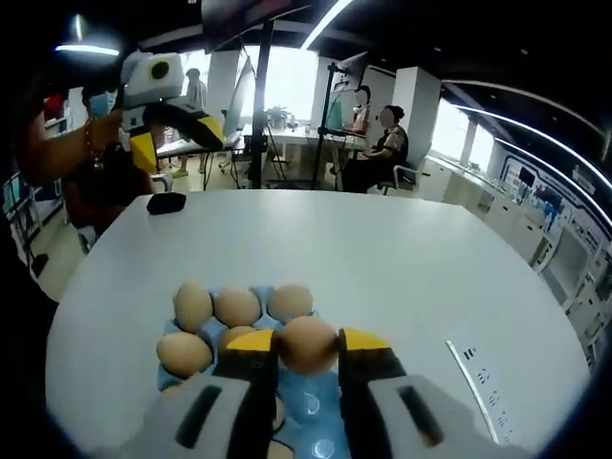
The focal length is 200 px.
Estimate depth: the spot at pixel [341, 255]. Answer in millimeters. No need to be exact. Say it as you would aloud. Three hundred seven millimetres
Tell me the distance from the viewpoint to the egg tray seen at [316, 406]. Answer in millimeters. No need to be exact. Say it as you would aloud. One hundred ten millimetres
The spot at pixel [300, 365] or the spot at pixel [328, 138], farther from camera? The spot at pixel [328, 138]
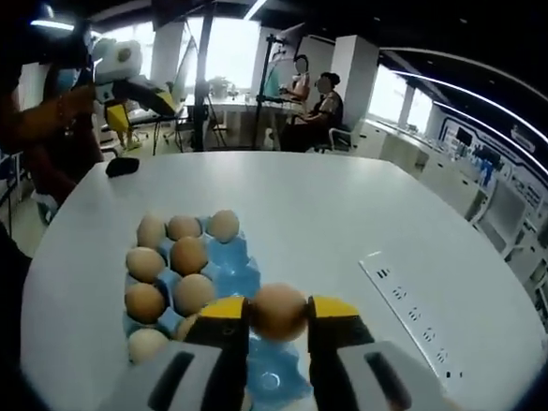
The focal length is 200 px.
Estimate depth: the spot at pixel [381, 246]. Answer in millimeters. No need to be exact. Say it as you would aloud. Three hundred one millimetres
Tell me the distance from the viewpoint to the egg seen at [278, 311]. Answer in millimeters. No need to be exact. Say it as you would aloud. Ninety-nine millimetres
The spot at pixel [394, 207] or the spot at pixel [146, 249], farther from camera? The spot at pixel [394, 207]
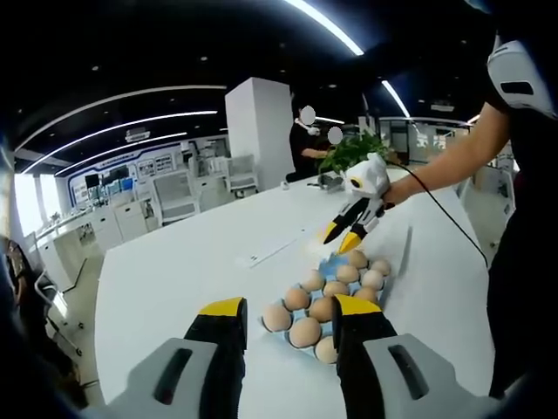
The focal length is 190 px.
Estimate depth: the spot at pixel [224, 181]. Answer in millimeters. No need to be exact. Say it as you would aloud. Two thousand seven hundred nineteen millimetres
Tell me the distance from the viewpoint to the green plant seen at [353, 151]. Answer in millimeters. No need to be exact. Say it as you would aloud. Eight hundred fourteen millimetres
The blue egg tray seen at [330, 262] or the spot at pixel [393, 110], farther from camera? The spot at pixel [393, 110]
